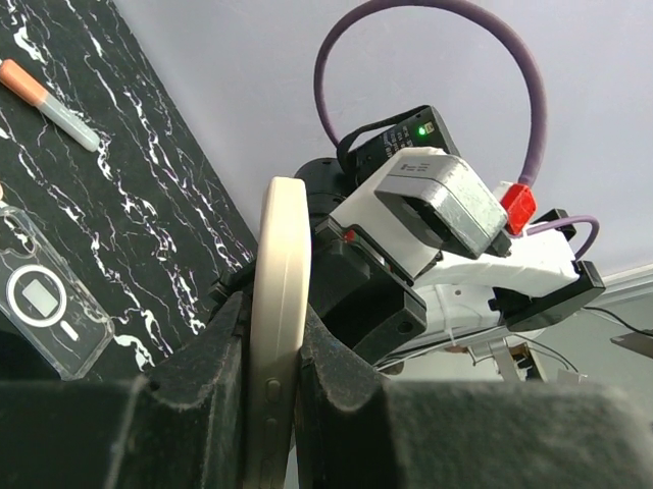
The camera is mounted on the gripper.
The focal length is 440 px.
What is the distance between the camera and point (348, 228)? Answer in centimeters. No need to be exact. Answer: 22 cm.
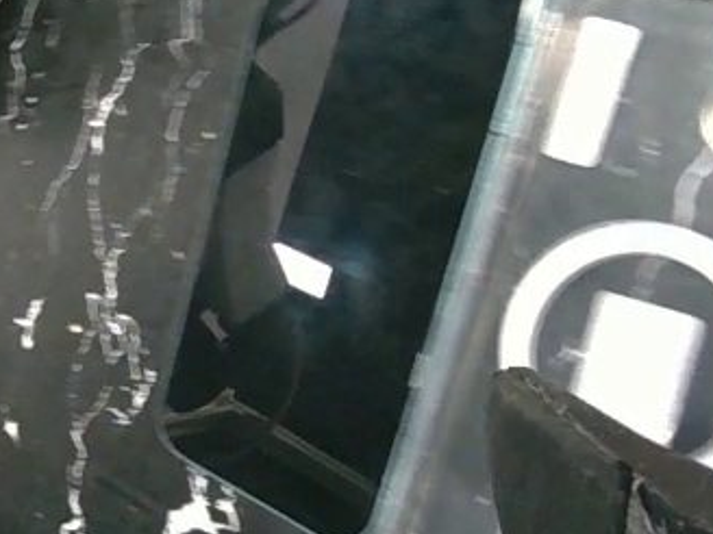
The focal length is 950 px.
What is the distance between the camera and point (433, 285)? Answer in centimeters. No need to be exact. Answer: 22 cm.
